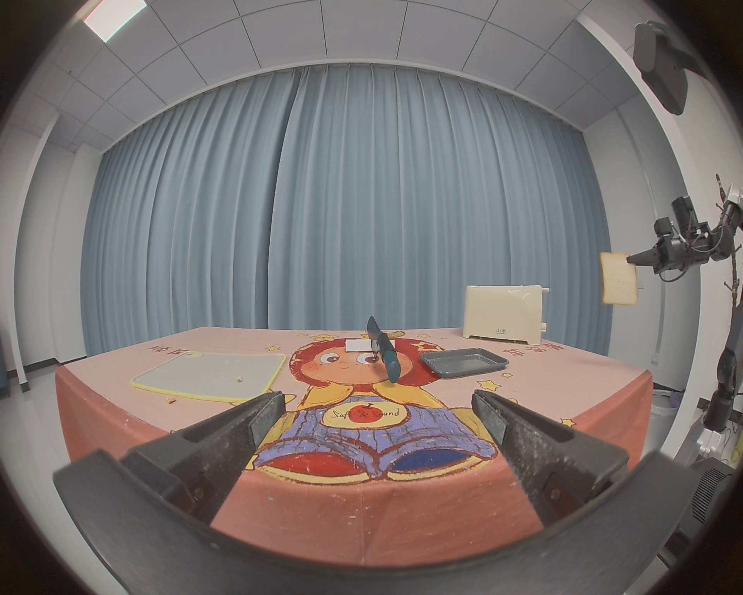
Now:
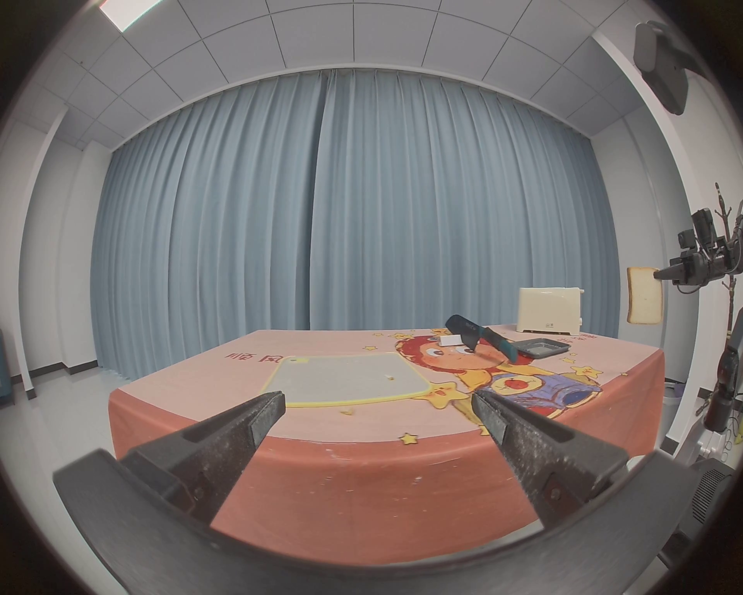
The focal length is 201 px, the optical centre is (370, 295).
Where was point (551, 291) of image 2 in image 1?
[504, 290]
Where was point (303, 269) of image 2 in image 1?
[263, 267]
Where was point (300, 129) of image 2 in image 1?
[269, 128]
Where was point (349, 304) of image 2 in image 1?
[307, 303]
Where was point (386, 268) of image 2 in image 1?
[345, 266]
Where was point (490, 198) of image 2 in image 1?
[463, 192]
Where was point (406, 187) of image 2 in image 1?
[370, 182]
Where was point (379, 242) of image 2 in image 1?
[338, 239]
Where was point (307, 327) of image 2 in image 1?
[265, 324]
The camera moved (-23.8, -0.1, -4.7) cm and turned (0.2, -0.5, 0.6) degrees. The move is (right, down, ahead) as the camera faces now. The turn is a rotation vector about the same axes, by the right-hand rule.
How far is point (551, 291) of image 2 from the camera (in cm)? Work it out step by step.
Same point in image 1: (504, 290)
Lens distortion: too large to triangulate
Depth ≈ 53.9 cm
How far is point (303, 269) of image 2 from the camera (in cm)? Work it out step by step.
Same point in image 1: (263, 267)
Lens distortion: too large to triangulate
Depth ≈ 120.3 cm
